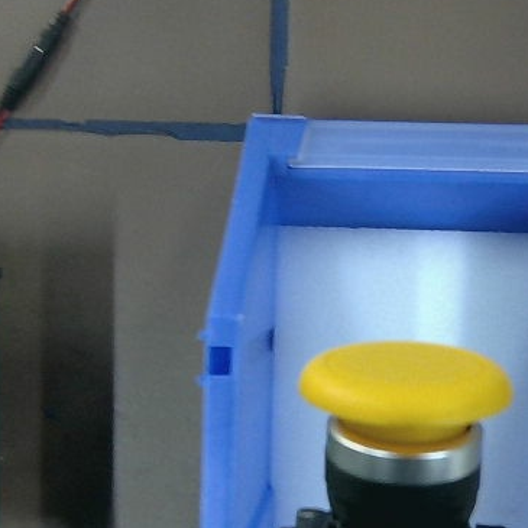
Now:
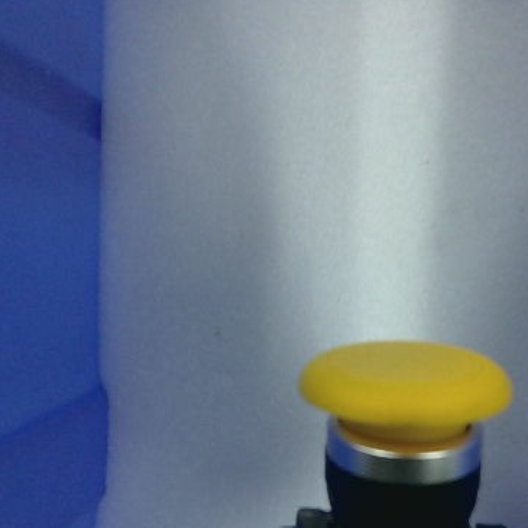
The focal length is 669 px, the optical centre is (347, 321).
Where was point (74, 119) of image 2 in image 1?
[268, 349]
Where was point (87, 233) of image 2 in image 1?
[269, 405]
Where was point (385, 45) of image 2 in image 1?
[429, 295]
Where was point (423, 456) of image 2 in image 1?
moved
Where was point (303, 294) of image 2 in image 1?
hidden
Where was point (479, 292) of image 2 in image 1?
[483, 429]
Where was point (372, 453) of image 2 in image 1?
moved
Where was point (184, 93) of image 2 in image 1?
[317, 322]
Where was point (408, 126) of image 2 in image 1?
[442, 339]
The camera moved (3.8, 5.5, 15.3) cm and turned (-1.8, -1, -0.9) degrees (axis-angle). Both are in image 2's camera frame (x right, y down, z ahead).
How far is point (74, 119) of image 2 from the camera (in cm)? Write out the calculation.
In image 1: (268, 349)
Lens distortion: small
Corrected for the turn = (268, 349) rotated by (1.8, 1, 0.9) degrees = (280, 327)
Shift in y = 327 - 119 = 208 px
Pixels from centre = 327 - 321 = 6 px
Depth = (focal length * move down - pixels from centre * move ahead) / shift = (669 * 5.5 - 6 * 15.3) / 208 = (3679.5 - 91.8) / 208 = 3587.7 / 208 = 17.2 cm
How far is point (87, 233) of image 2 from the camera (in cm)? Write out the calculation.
In image 1: (269, 405)
Lens distortion: small
Corrected for the turn = (269, 405) rotated by (1.8, 1, 0.9) degrees = (280, 382)
Shift in x = 280 - 87 = 193 px
Pixels from centre = 280 - 347 = -67 px
Depth = (focal length * move right - pixels from centre * move ahead) / shift = (669 * 3.8 - (-67) * 15.3) / 193 = (2542.2 - (-1025.1)) / 193 = 3567.3 / 193 = 18.5 cm
